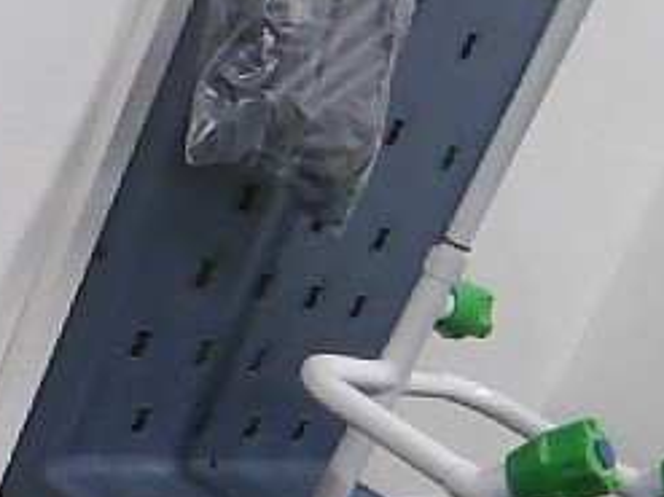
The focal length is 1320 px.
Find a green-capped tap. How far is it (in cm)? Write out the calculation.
Pixel: (563, 468)
Opposite edges: (509, 481), (613, 452)
Span in pixels = √((613 − 509)² + (481 − 452)²) = 108 px
Actual span ≈ 5.4 cm
Depth = focal length × actual span ÷ span in pixels = 1320 × 5.4 ÷ 108 = 66.0 cm
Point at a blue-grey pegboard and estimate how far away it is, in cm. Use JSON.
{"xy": [176, 447], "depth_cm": 95.5}
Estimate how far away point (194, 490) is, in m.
0.936
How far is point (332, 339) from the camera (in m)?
1.042
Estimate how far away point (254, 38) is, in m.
0.732
